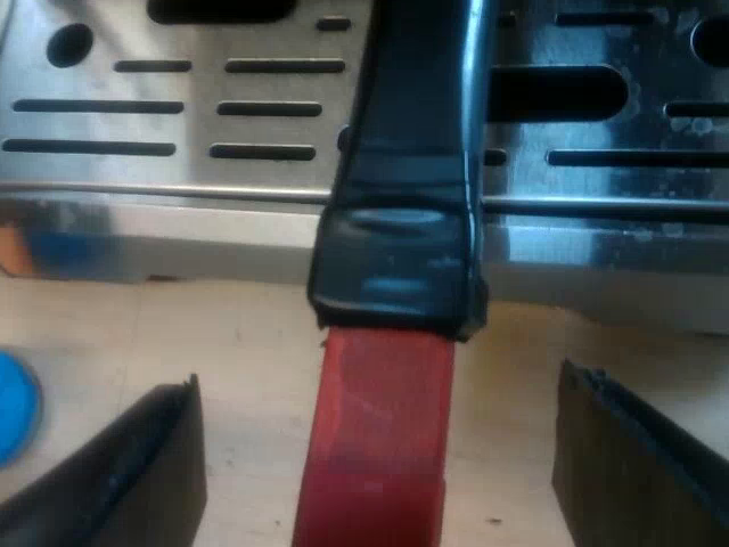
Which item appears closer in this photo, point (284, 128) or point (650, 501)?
point (650, 501)

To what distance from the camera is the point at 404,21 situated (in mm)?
119

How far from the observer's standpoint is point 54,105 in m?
0.240

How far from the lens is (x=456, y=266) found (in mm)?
102

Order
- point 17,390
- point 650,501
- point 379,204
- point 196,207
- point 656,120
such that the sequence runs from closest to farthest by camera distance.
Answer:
point 650,501 → point 379,204 → point 656,120 → point 196,207 → point 17,390

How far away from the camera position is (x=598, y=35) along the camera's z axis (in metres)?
0.211

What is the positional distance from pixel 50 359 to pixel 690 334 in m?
0.254

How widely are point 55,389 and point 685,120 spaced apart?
0.256 m

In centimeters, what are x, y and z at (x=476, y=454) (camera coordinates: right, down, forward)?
(3.7, 6.1, 25.3)

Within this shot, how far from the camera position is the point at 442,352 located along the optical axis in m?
0.101

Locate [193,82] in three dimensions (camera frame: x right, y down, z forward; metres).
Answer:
(-0.060, -0.067, 0.231)

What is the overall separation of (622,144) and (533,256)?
1.59 inches

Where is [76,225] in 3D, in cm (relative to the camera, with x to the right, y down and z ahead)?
(-9.9, -2.0, 23.4)

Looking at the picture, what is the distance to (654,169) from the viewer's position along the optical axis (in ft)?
0.648

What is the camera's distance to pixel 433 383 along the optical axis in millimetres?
99

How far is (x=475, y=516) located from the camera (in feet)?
0.809

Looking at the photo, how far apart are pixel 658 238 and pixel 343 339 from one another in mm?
127

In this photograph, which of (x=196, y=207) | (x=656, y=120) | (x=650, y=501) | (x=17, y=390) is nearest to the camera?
(x=650, y=501)

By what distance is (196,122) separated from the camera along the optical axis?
0.746ft

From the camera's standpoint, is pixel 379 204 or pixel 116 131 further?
pixel 116 131

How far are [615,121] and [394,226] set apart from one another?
0.406 feet

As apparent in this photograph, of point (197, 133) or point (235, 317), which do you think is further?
point (235, 317)

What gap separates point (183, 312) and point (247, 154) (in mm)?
95
